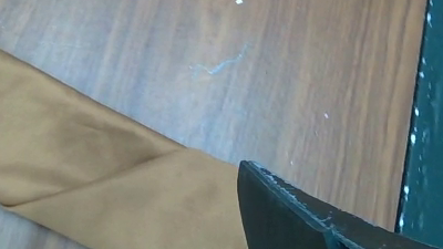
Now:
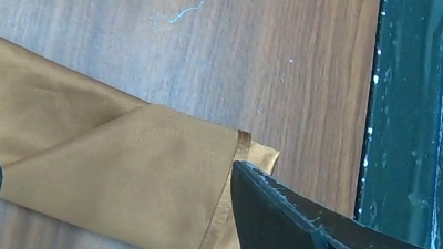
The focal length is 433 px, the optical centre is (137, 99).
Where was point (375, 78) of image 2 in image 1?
[413, 137]
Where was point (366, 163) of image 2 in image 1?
[401, 222]
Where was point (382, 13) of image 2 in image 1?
[420, 74]
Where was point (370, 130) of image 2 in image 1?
[406, 188]
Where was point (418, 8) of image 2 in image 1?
out of view
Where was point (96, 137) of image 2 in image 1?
[134, 175]
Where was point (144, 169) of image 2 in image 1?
[177, 209]
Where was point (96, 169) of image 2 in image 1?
[132, 205]
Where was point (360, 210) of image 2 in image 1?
out of view
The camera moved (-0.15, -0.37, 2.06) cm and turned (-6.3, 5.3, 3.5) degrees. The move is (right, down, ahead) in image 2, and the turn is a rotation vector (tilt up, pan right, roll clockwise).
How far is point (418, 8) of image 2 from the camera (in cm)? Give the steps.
Same point in image 1: out of view, so can't triangulate
Depth ~ 35.6 cm
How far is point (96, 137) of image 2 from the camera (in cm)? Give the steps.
Same point in image 1: (134, 175)
Lens distortion: small
With the camera's turn undone = (134, 175) rotated by (6.3, -5.3, -3.5) degrees = (97, 128)
Parallax in y = 128 - 137 = -9 px, too small to triangulate
Depth ~ 25.1 cm
